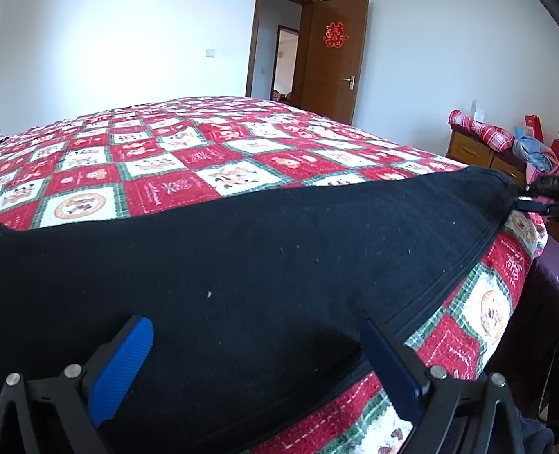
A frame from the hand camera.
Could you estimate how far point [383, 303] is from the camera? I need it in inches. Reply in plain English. Looking through the camera, point [383, 303] is about 5.6 inches away.
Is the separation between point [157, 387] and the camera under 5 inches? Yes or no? Yes
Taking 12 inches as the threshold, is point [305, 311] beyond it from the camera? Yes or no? No
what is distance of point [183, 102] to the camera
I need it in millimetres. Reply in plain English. In camera coordinates, point [183, 102] has a depth of 1115 millimetres.
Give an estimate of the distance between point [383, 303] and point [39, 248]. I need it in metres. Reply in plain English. The distance from point [383, 303] to point [39, 248] is 0.215 metres.
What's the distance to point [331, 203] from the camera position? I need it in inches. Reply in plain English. Point [331, 203] appears at a camera distance of 8.1 inches.
